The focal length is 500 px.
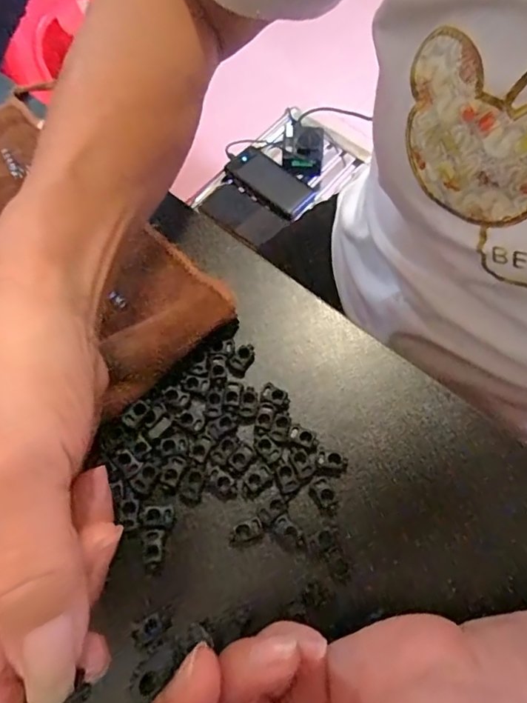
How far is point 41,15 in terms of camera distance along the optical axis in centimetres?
86.5

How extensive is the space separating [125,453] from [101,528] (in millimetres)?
86

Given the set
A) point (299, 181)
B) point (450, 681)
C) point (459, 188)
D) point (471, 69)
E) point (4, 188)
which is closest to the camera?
point (450, 681)

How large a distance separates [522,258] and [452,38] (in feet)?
0.357

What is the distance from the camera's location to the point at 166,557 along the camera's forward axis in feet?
0.799

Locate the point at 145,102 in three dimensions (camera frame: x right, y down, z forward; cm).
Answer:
(-6.0, -12.7, 24.3)

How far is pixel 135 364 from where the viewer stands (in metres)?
0.261

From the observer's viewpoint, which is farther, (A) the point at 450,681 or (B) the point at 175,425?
(B) the point at 175,425

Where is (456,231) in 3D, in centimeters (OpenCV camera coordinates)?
(10.6, -6.6, 25.7)

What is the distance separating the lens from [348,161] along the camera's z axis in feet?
2.817

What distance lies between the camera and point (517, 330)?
0.913ft

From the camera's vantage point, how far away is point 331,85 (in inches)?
35.73

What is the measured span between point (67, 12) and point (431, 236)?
967 mm

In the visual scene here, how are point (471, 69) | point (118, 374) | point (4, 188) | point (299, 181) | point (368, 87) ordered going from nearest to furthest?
point (471, 69)
point (118, 374)
point (4, 188)
point (299, 181)
point (368, 87)

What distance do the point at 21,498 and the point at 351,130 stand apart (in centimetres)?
86.9

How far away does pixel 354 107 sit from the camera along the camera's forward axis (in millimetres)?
939

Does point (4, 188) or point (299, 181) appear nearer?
point (4, 188)

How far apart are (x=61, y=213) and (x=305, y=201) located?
66.9cm

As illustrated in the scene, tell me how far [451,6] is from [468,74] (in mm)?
29

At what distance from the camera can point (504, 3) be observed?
0.174m

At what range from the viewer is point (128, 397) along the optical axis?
25.8 cm

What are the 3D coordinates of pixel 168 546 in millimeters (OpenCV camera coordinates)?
(-42, 86, 245)

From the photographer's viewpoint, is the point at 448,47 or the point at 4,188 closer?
the point at 448,47
